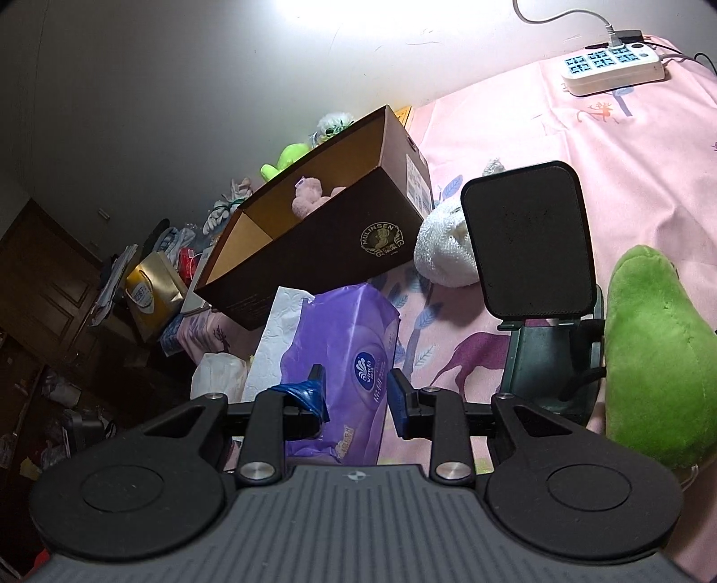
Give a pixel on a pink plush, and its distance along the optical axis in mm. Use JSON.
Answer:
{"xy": [309, 197], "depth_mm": 465}

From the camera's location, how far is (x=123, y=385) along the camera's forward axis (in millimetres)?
2047

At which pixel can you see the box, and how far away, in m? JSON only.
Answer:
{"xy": [323, 242], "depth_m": 0.342}

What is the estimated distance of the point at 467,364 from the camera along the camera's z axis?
0.238 m

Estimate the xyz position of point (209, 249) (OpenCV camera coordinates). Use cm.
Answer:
(-43.5, -12.6, 91.2)

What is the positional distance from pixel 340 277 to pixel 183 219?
1160 mm

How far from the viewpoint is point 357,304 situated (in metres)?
0.276

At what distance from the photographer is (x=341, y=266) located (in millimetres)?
373

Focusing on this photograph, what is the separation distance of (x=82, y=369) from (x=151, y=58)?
2329mm

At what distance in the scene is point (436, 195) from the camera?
411mm

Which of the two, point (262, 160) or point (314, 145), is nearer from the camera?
point (314, 145)

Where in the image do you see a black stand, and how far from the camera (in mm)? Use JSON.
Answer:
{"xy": [533, 242], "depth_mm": 162}

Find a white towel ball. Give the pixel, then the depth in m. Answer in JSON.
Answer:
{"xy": [443, 250], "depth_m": 0.254}

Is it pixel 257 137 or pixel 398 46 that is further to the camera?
pixel 257 137

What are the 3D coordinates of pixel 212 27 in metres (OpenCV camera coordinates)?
(-0.348, -0.634, 0.558)

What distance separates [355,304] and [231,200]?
33.82 inches

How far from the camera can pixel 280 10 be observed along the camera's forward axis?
511 mm

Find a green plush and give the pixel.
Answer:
[659,358]

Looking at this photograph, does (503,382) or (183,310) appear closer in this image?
(503,382)

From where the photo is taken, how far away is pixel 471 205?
7.03 inches

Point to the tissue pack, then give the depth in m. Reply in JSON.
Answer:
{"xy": [345, 350], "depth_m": 0.250}

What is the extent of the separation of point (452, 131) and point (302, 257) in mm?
337

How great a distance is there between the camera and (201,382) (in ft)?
1.273
